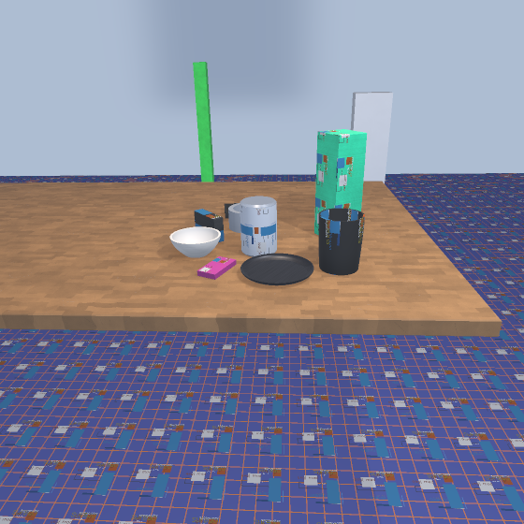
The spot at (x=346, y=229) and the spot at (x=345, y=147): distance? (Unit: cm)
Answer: About 21 cm.
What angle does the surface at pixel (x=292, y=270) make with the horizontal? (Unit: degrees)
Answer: About 0 degrees.
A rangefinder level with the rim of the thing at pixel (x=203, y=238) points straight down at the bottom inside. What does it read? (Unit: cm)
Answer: About 4 cm.
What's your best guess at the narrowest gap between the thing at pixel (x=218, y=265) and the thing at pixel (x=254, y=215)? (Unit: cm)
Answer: About 4 cm.
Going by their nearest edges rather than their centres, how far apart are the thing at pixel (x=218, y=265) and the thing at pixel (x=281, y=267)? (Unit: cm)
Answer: About 2 cm.
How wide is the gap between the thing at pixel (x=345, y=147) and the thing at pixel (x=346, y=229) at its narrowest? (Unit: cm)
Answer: About 5 cm.
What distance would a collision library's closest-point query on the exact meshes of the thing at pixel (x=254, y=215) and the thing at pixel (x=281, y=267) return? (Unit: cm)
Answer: About 1 cm.
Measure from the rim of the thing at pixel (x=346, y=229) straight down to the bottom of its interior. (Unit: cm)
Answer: About 10 cm.
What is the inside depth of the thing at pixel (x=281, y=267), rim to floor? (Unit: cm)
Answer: About 1 cm.
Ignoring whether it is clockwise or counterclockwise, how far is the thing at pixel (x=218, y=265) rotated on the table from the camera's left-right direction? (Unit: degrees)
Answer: About 63 degrees.
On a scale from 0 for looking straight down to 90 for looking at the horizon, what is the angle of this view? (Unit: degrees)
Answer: About 66 degrees.
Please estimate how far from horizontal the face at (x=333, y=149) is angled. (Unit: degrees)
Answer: About 90 degrees.
